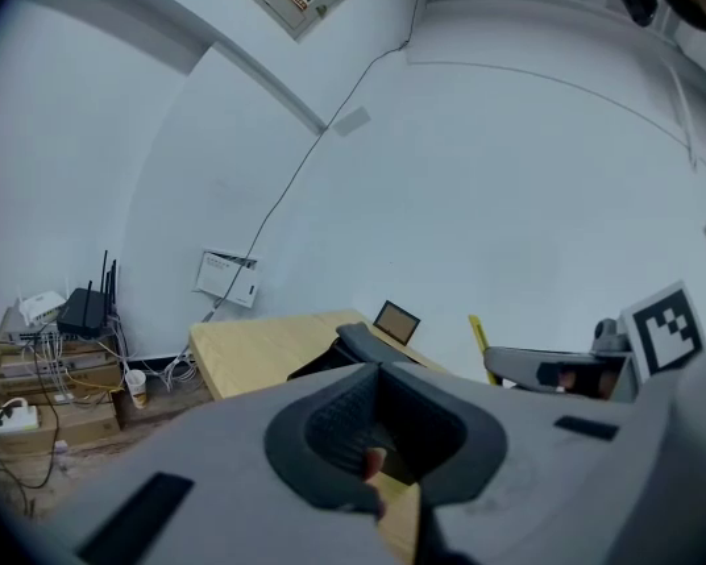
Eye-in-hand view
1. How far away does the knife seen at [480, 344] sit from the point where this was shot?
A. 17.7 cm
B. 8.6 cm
A.
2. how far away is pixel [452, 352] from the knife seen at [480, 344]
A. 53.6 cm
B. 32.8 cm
A.
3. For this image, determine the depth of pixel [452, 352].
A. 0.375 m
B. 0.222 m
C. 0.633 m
C.
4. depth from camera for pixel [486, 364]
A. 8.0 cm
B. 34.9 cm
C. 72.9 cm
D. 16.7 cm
D.
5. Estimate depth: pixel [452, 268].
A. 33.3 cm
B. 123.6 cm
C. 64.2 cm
C.
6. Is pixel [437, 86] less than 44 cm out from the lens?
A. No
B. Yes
A.
